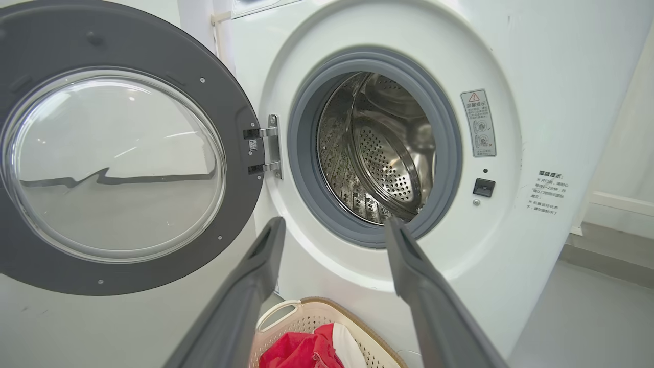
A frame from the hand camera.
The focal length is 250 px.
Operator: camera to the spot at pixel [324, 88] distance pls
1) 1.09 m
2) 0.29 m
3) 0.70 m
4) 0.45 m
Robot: 4)
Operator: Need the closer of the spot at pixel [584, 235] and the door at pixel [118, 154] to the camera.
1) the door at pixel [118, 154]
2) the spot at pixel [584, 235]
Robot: 1)
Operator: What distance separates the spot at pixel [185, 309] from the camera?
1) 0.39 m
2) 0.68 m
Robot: 2)
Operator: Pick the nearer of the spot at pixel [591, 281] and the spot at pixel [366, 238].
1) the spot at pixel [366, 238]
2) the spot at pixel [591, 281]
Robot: 1)
